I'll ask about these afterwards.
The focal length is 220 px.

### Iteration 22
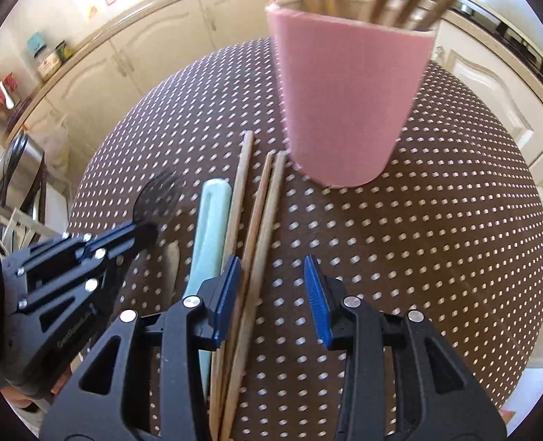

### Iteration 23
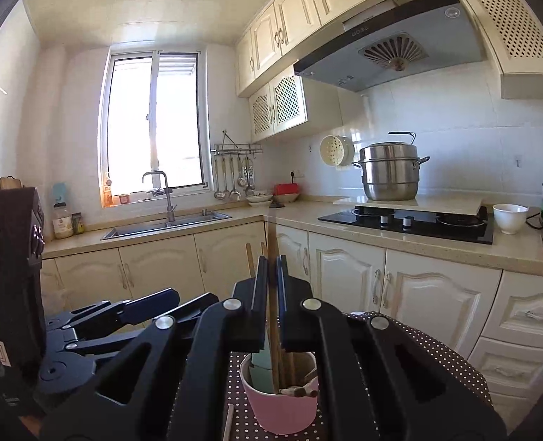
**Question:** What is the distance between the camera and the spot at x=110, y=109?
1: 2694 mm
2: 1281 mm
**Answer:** 2

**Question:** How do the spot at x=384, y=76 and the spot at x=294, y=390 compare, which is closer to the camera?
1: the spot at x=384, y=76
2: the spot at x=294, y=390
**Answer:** 2

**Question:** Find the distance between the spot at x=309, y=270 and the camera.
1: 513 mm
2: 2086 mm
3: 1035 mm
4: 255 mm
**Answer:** 3

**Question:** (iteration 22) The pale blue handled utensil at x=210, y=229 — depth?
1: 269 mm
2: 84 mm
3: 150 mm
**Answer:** 3

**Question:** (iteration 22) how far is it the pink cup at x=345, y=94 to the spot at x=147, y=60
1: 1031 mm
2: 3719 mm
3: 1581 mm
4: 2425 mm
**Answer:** 1

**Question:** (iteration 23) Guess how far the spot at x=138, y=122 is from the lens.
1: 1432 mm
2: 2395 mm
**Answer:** 1

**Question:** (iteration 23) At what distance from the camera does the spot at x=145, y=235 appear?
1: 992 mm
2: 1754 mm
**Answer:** 1

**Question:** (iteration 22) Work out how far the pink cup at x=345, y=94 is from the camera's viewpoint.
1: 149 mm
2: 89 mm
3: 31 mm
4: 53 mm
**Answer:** 2

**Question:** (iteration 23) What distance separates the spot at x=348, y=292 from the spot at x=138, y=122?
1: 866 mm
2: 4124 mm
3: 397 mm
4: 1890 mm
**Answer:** 4

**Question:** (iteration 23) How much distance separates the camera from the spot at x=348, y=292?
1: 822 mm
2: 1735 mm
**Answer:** 1

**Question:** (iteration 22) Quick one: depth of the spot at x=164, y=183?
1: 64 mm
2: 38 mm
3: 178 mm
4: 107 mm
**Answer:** 3

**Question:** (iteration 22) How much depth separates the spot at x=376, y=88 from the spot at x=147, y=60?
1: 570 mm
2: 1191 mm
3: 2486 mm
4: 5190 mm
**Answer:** 1

